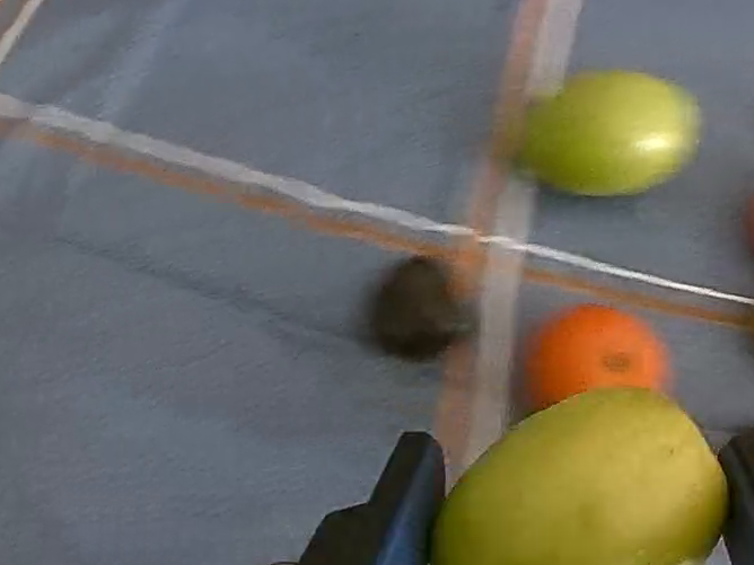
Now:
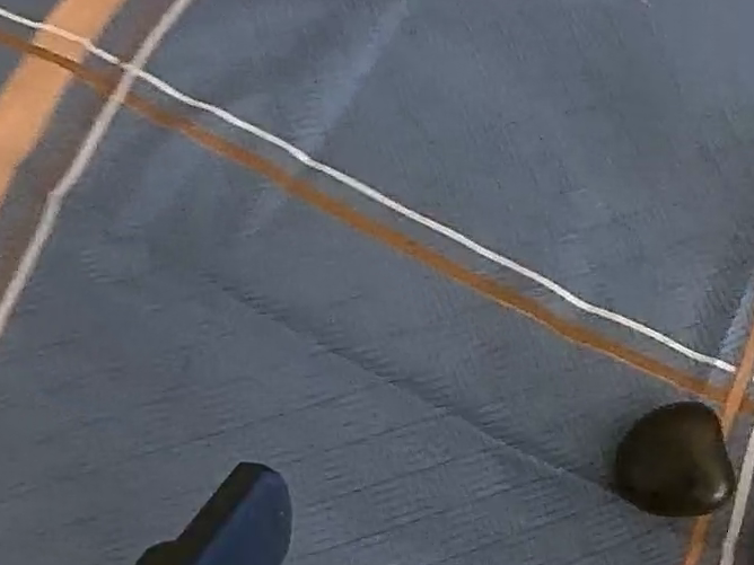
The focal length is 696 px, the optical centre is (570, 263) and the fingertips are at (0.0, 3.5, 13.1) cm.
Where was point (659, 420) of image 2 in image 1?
[396, 280]
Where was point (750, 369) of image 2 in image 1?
[483, 230]
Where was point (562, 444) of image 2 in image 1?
[325, 315]
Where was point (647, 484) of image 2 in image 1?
[401, 336]
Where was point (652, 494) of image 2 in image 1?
[406, 344]
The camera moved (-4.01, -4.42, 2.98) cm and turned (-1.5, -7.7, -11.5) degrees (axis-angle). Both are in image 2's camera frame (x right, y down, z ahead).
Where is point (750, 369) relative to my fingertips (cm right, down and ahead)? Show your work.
Same point in image 1: (483, 230)
Lens distortion: small
Without the rotation = (483, 230) rotated by (1.5, 7.7, 11.5) degrees = (586, 205)
Disparity in x = 586 − 750 = -164 px
Pixels from centre = 586 − 570 = 16 px
Depth = (focal length × move right − pixels from centre × move ahead) / disparity = (696 × (-4.01) − 16 × 2.98) / (-164) = (-2790.96 − 47.68) / (-164) = -2838.64 / (-164) = 17.3 cm
Right of the camera = (x − centre x) × depth / focal length = (750 − 570) × 17.3 / 696 = 4.5 cm
Down from the camera = (y − centre y) × depth / focal length = (369 − 263) × 17.3 / 696 = 2.6 cm
Offset = (right, down, depth) − fingertips = (4.5, 2.6, 17.3) − (0.0, 3.5, 13.1) = (4.5, -0.9, 4.2) cm
Between the fingers? no
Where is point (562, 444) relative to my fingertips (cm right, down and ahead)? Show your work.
Same point in image 1: (325, 315)
Lens distortion: small
Without the rotation = (325, 315) rotated by (1.5, 7.7, 11.5) degrees = (422, 256)
Disparity in y = 256 − 444 = -188 px
Pixels from centre = 256 − 263 = -7 px
Depth = (focal length × move down − pixels from centre × move ahead) / disparity = (696 × (-4.42) − (-7) × 2.98) / (-188) = (-3076.32 − (-20.86)) / (-188) = -3055.46 / (-188) = 16.3 cm
Right of the camera ≈ -0.2 cm
Down from the camera ≈ 4.4 cm
Offset = (right, down, depth) − fingertips = (-0.2, 4.4, 16.3) − (0.0, 3.5, 13.1) = (-0.2, 0.9, 3.2) cm
Between the fingers? no
